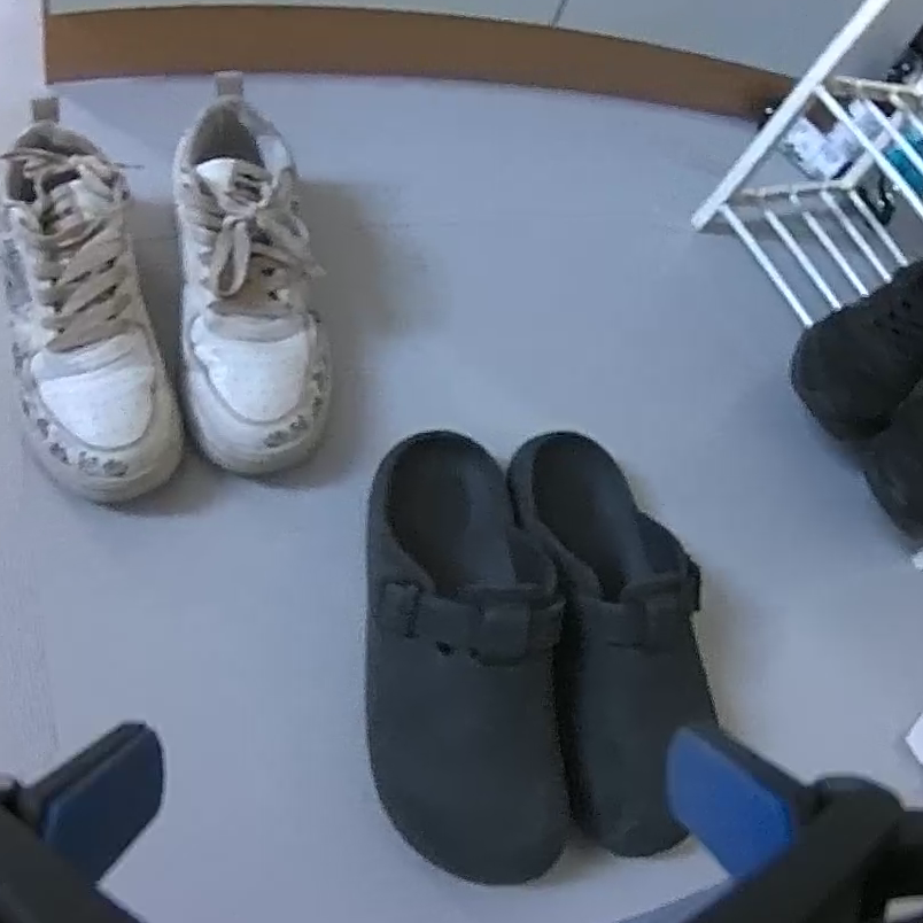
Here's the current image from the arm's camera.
**Question:** Moving the dark slipper at pixel (x=463, y=627) so it sits at the white shoe rack at pixel (x=820, y=239): farther from the camera, or closer to the camera?
**Answer:** Farther

**Question:** Is the dark slipper at pixel (x=463, y=627) too big across to fit between gripper fingers set to 20 centimeters? (Y/N)
**Answer:** N

**Question:** The dark slipper at pixel (x=463, y=627) remains still. In the picture, must the white shoe rack at pixel (x=820, y=239) travel down or up to get to it?
**Answer:** Down

**Question:** I need the dark slipper at pixel (x=463, y=627) at the white shoe rack at pixel (x=820, y=239). Do I move it left or right in the picture?
**Answer:** Right

